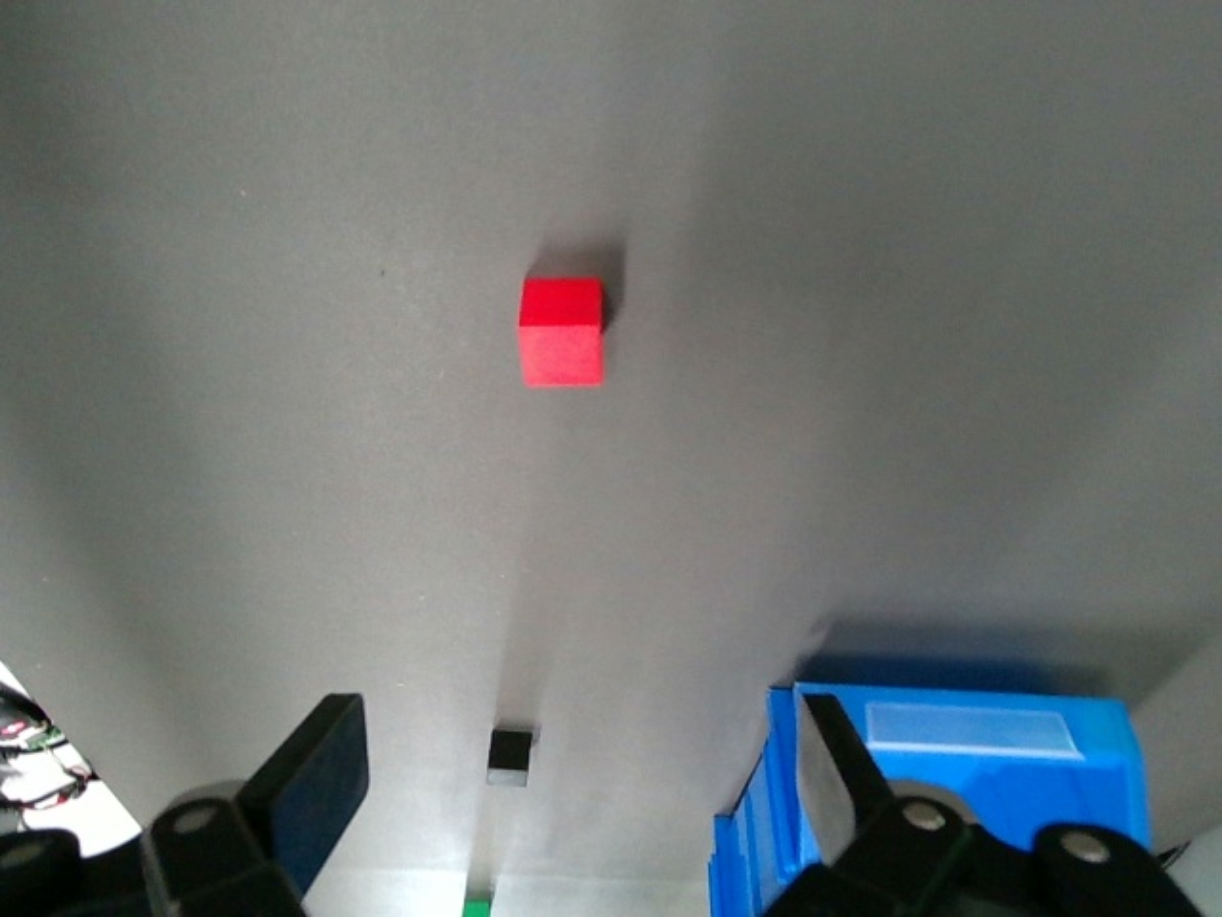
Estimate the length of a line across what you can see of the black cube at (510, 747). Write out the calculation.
True size ≈ 4.9 cm
Opposite edges: (506, 785), (513, 728)
Size in pixels = √((513 - 506)² + (785 - 728)²) = 57 px
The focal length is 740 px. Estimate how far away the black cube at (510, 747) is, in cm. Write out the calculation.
Distance from the camera = focal length × true size / size in pixels = 740 × 4.9 / 57 = 63.6 cm
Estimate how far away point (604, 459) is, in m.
0.420
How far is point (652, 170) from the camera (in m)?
0.307
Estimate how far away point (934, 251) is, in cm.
33.3
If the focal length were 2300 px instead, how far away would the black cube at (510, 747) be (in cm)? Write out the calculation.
Distance from the camera = focal length × true size / size in pixels = 2300 × 4.9 / 57 = 197.7 cm
